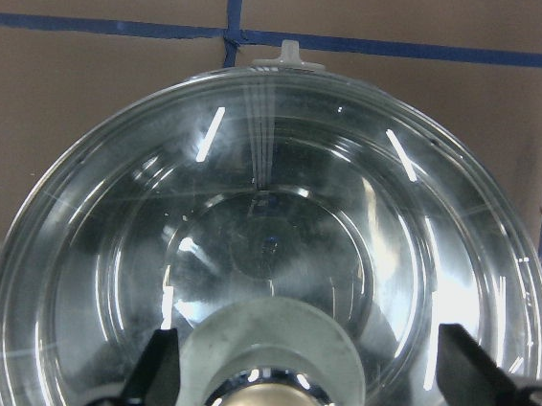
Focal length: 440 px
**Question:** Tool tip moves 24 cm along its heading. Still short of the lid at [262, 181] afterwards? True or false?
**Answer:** False.

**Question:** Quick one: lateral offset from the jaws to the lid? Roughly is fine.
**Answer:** Left by 2 cm.

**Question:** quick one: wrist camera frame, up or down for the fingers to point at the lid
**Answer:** Up.

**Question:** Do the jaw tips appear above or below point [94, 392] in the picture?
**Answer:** Above.

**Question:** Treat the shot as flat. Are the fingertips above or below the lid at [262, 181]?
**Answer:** Below.

